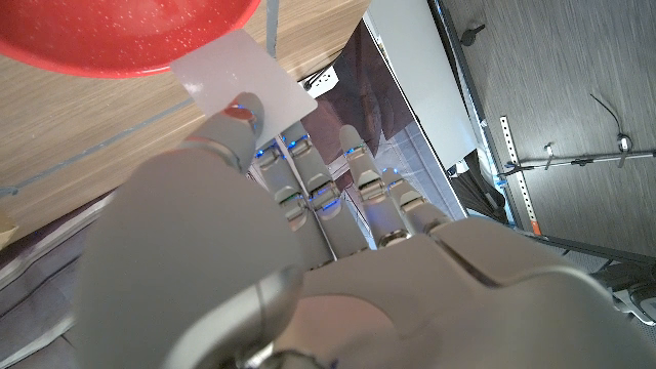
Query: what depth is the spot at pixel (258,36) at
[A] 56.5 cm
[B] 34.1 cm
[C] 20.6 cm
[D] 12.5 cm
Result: [B]
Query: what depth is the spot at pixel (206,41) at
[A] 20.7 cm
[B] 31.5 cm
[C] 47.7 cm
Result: [A]
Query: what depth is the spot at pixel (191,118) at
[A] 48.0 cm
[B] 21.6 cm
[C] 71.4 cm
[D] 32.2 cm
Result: [A]
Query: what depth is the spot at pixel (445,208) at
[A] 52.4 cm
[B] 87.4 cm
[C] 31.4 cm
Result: [B]
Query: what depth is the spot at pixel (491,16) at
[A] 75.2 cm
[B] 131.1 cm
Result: [B]
